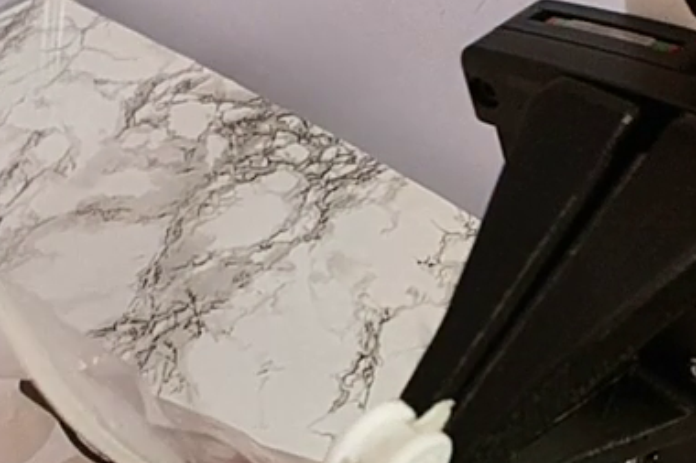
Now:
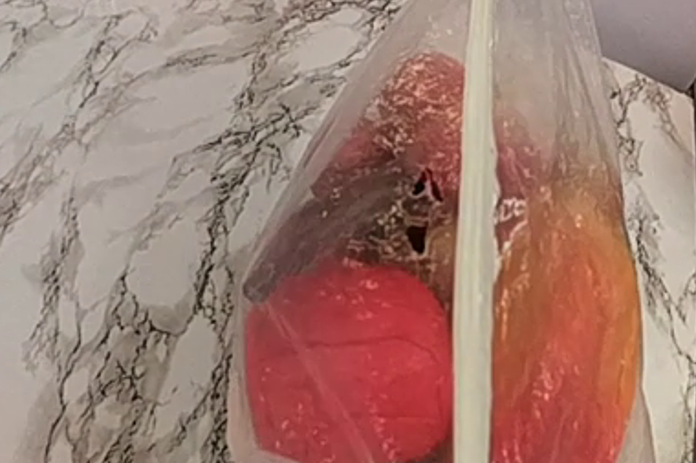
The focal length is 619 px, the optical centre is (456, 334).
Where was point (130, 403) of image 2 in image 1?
out of view
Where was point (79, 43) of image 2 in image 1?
out of view
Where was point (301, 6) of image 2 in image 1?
[234, 160]
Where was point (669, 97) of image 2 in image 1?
hidden
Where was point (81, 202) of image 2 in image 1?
out of view
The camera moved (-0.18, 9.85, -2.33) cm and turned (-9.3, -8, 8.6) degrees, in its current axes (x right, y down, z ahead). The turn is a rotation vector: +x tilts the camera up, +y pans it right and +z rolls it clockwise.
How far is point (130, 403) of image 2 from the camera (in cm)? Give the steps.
Match in image 1: out of view, so can't triangulate
Estimated depth ≈ 29.0 cm
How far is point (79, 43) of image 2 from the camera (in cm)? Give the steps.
Match in image 1: out of view, so can't triangulate
Estimated depth ≈ 40.6 cm
